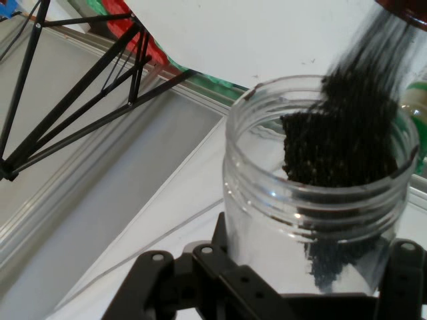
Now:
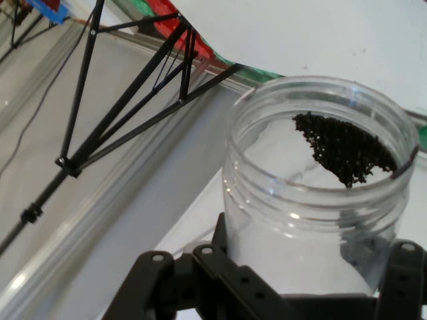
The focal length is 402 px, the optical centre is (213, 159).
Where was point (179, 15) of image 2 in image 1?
[133, 15]
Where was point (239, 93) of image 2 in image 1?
[191, 100]
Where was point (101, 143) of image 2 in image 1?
[41, 144]
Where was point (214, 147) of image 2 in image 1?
[164, 154]
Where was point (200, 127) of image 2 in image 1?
[150, 132]
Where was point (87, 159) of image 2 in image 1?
[25, 161]
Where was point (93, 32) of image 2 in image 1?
[38, 25]
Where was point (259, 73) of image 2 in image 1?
[213, 82]
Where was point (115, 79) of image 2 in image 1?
[64, 79]
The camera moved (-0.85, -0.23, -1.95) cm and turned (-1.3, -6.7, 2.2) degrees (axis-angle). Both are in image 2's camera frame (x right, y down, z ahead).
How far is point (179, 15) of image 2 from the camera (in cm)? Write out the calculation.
Same point in image 1: (133, 15)
Lens distortion: small
Corrected for the turn = (133, 15) rotated by (1.3, 6.7, -2.2) degrees = (175, 9)
Parallax in y = 9 - 15 = -6 px, too small to triangulate
Depth by eye: about 91.7 cm
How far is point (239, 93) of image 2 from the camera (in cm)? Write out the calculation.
Same point in image 1: (191, 100)
Lens distortion: small
Corrected for the turn = (191, 100) rotated by (1.3, 6.7, -2.2) degrees = (236, 91)
Parallax in x = 236 - 239 = -3 px, too small to triangulate
Depth by eye: about 108.0 cm
